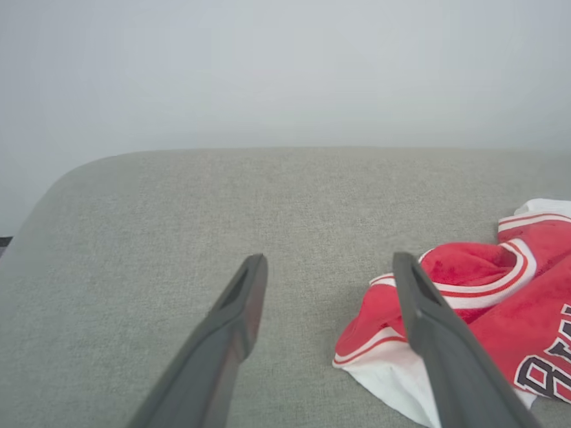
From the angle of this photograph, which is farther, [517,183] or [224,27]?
[224,27]

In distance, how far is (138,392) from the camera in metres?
0.234

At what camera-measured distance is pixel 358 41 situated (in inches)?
19.31

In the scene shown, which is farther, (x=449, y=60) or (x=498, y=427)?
(x=449, y=60)

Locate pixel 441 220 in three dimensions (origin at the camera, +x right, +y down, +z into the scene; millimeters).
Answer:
(166, 7, 321)

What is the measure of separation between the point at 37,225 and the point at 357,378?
36.5cm

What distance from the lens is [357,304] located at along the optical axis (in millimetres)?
260

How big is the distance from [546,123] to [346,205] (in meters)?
0.581

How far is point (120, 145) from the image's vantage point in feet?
2.048

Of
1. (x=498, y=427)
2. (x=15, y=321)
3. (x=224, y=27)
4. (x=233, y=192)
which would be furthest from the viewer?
(x=224, y=27)

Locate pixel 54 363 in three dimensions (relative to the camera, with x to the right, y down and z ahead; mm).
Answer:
(-170, 111, 256)

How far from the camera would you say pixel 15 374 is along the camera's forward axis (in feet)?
0.834

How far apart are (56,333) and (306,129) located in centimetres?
46.7

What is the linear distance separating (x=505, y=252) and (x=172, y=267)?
0.929 feet

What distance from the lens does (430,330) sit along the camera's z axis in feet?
0.232

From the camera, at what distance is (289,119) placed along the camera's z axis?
58.3 centimetres

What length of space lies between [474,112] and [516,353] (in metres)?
0.544

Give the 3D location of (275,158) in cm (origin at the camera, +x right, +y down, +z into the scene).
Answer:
(-1.3, -7.4, 42.8)

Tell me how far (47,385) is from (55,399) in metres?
0.015

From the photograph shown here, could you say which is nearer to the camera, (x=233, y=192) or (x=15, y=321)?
(x=15, y=321)

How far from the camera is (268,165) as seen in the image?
0.416m

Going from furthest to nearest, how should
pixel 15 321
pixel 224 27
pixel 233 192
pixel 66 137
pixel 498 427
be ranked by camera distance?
1. pixel 66 137
2. pixel 224 27
3. pixel 233 192
4. pixel 15 321
5. pixel 498 427

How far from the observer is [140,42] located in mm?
496
